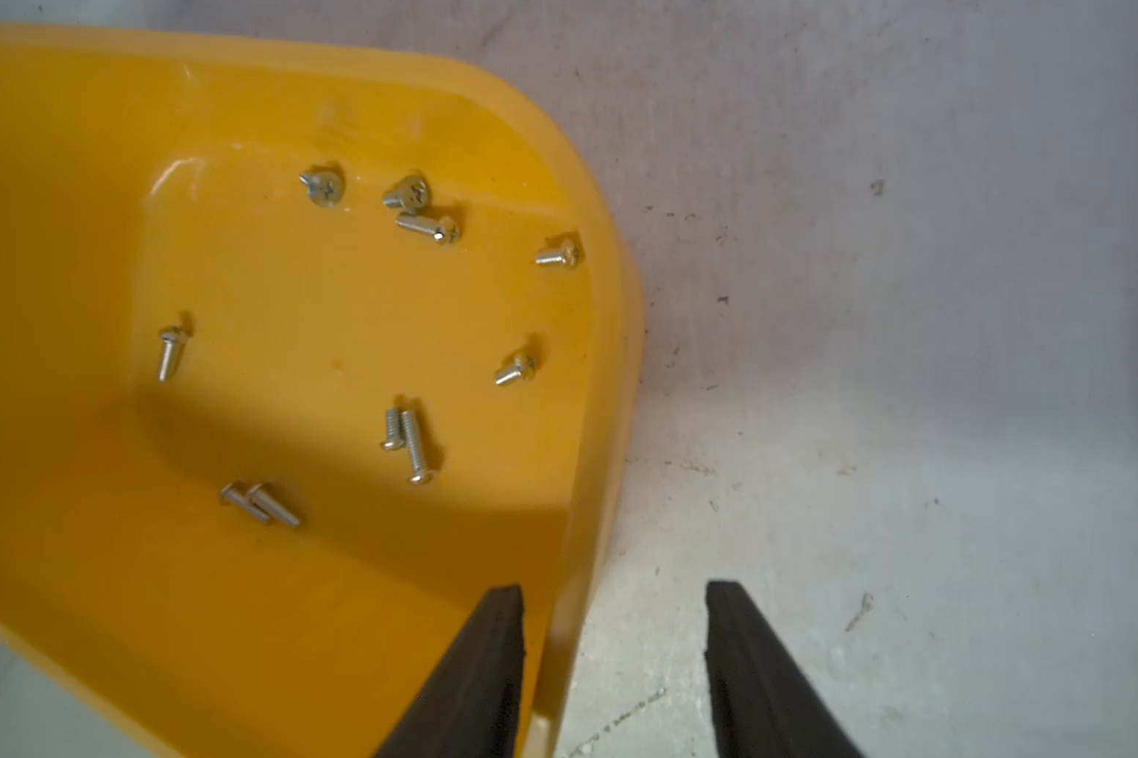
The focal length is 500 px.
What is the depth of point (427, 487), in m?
0.17
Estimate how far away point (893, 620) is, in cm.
13.4
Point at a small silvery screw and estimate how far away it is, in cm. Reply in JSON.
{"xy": [521, 371], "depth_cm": 15.9}
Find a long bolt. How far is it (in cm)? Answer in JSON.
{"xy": [260, 497], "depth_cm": 19.2}
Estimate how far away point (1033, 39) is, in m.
0.12
